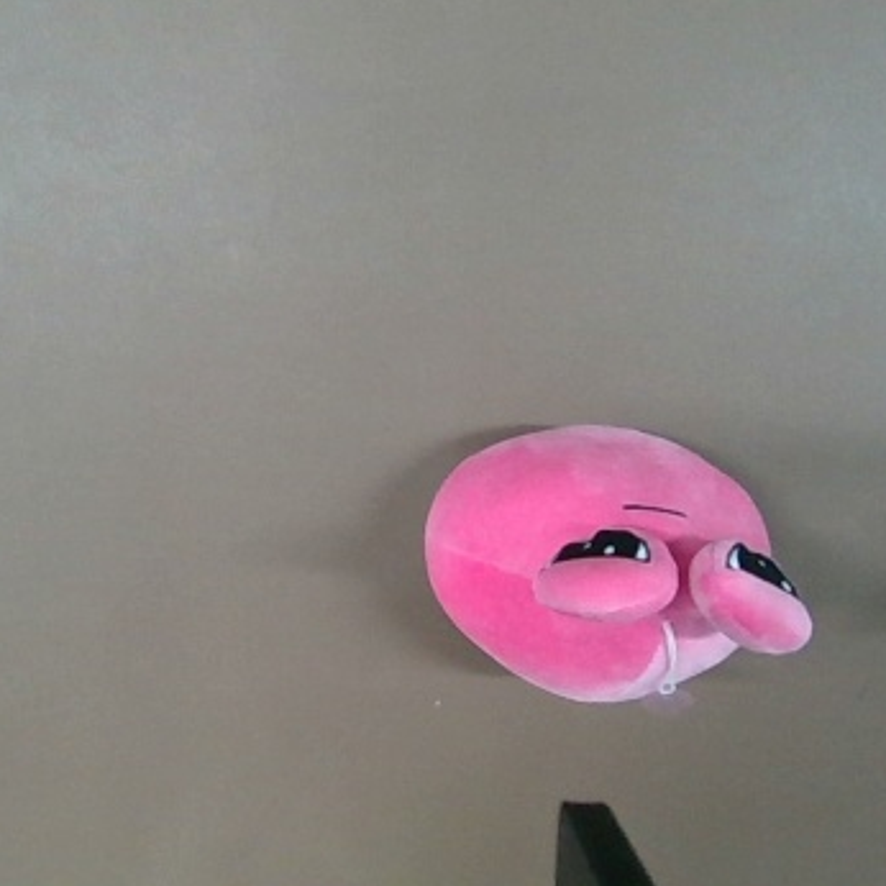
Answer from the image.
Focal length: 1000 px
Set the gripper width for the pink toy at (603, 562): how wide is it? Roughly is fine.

18 centimeters

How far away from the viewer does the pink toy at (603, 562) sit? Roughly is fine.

45 centimeters

